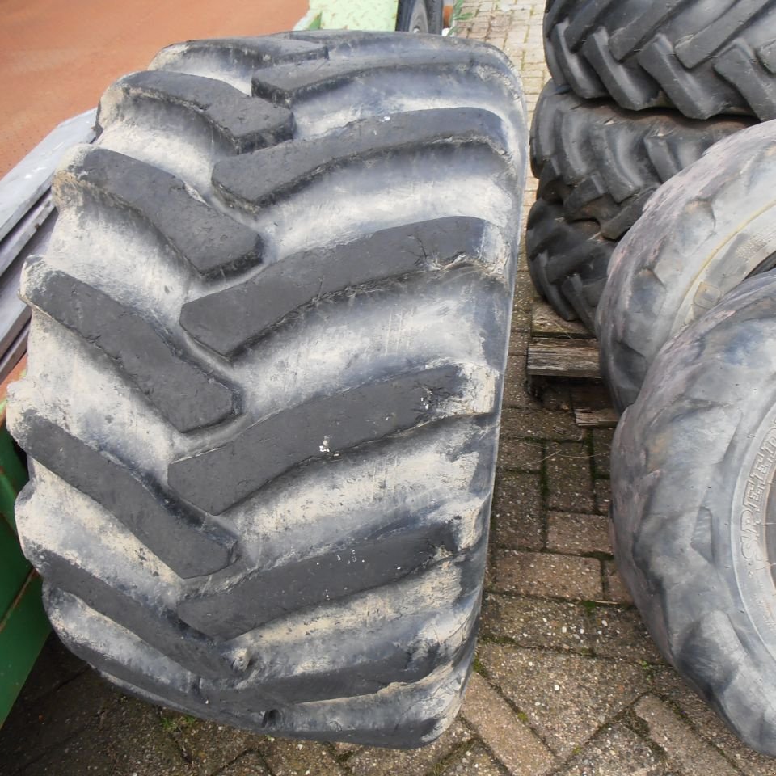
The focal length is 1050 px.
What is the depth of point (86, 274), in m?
1.112
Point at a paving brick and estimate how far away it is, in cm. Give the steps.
Location: (563, 690)
Endpoints: (487, 673), (631, 702)
Apparent span = √((631 - 487)² + (702 - 673)²) = 147 px
Actual span ≈ 22.1 cm
Depth = focal length × actual span / apparent span = 1050 × 22.1 / 147 = 157.9 cm
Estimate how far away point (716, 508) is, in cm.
125.2
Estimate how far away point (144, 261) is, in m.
1.100
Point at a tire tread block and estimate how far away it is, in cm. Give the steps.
Location: (314, 435)
Endpoints: (173, 491), (469, 377)
Apparent span = √((469 - 173)² + (491 - 377)²) = 317 px
Actual span ≈ 30.7 cm
Depth = focal length × actual span / apparent span = 1050 × 30.7 / 317 = 101.7 cm
